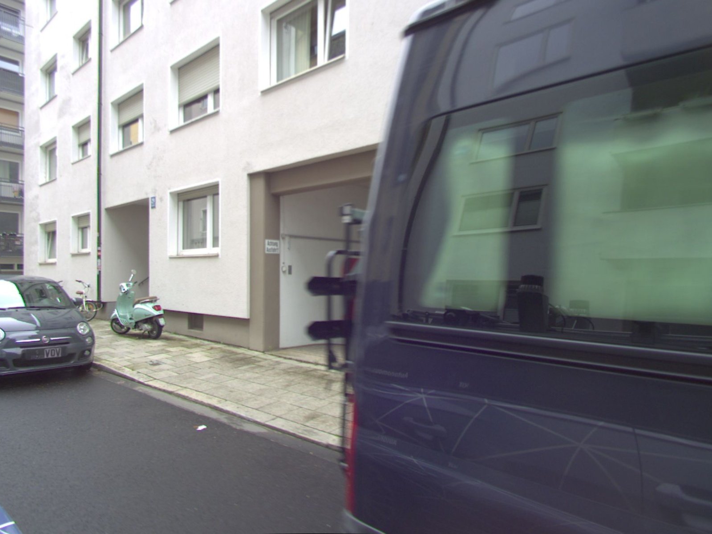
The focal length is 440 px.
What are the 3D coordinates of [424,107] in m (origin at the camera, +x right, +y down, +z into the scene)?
(0.19, -0.45, 1.29)

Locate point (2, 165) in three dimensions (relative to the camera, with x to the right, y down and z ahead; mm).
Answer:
(-19401, -5439, 22911)

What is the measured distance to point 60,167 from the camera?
14.3m

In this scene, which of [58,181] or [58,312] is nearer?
[58,312]

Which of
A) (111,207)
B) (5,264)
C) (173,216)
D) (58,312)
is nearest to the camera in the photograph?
(58,312)

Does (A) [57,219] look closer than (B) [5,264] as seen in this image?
Yes

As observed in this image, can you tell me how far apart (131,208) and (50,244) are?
596cm

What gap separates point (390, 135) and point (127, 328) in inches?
375

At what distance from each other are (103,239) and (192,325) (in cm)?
478

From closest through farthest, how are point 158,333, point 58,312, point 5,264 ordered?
1. point 58,312
2. point 158,333
3. point 5,264

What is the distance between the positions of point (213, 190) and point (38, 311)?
3.91 metres

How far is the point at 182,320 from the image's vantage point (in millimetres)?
9478

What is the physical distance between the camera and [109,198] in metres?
11.8

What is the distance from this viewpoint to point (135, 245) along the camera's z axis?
12655mm

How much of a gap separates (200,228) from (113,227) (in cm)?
394

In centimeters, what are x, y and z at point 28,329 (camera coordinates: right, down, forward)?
(-448, 84, 574)

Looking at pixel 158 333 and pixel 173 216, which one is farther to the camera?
pixel 173 216

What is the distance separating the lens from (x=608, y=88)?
3.71ft

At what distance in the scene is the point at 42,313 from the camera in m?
6.18

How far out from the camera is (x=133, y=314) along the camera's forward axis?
9.55 meters

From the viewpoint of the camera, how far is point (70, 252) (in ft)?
44.9

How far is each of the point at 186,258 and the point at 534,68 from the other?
906cm

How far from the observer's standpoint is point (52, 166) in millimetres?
16027
